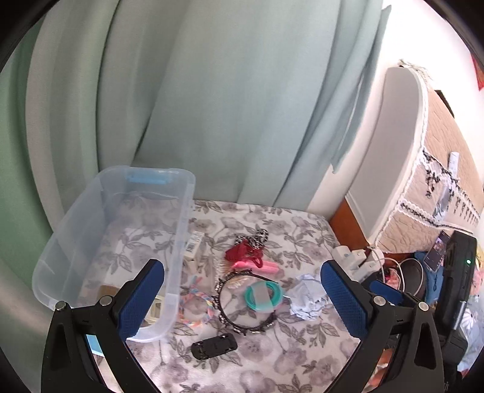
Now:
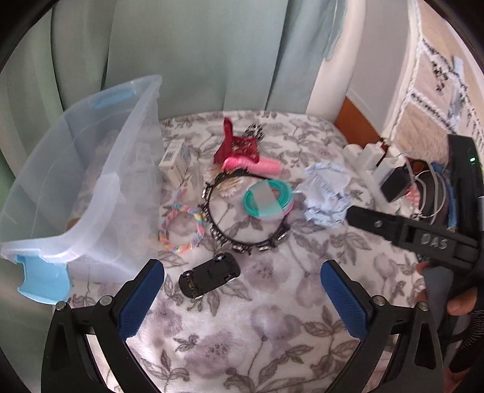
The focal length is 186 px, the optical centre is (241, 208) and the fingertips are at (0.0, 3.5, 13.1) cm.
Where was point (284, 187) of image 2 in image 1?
[278, 289]
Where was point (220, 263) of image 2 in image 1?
[224, 340]
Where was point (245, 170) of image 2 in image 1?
[250, 270]
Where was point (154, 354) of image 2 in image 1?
[163, 391]
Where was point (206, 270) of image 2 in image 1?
[213, 343]
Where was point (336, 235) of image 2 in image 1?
[312, 325]
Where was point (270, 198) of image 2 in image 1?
[266, 296]
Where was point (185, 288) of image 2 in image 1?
[195, 352]
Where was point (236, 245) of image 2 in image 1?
[235, 328]
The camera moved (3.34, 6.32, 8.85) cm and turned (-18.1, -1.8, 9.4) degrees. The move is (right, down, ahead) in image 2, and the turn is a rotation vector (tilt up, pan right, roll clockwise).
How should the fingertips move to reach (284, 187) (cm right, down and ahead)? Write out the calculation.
In image 1: (278, 289)
Lens distortion: too large to triangulate
Estimated depth ~ 26.0 cm
Right of the camera ~ 6.2 cm
Down from the camera ~ -3.0 cm
Offset = (right, down, depth) - fingertips = (6.2, -3.0, 26.0) - (0.0, 3.5, 13.1) = (6.2, -6.5, 12.9) cm
Between the fingers? no
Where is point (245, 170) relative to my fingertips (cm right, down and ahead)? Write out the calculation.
In image 1: (250, 270)
Lens distortion: too large to triangulate
Estimated depth ~ 28.8 cm
Right of the camera = (x - centre x) * depth / focal length = (245 - 241) * 28.8 / 186 = 0.6 cm
Down from the camera = (y - centre y) * depth / focal length = (170 - 208) * 28.8 / 186 = -5.9 cm
Offset = (right, down, depth) - fingertips = (0.6, -5.9, 28.8) - (0.0, 3.5, 13.1) = (0.6, -9.4, 15.7) cm
Between the fingers? no
